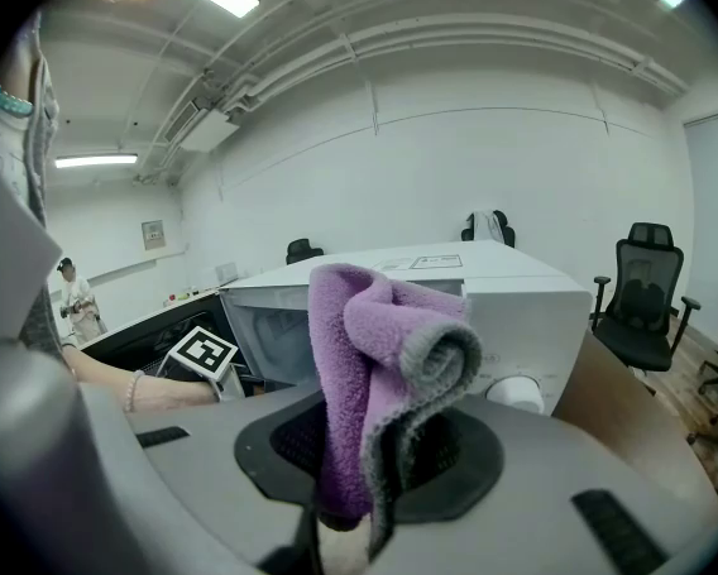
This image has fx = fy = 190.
### Is pixel (x=451, y=210) or pixel (x=271, y=188) the nearer one?
pixel (x=451, y=210)

### Tell me how far into the scene pixel (x=498, y=127) sits, measured from the camera. In centimetres, please.
approx. 118 centimeters

### Distance of pixel (x=324, y=221) from the lens, in centimetres?
approx. 209 centimeters

